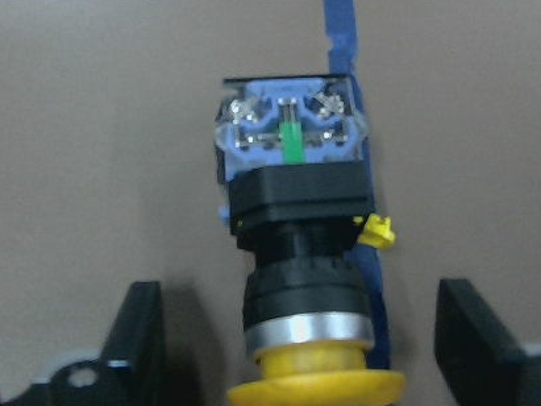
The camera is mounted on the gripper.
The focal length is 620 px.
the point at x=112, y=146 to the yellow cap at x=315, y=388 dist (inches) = 3.5
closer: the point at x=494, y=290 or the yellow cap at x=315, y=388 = yellow cap at x=315, y=388
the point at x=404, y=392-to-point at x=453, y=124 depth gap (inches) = 1.0
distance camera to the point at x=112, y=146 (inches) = 6.9
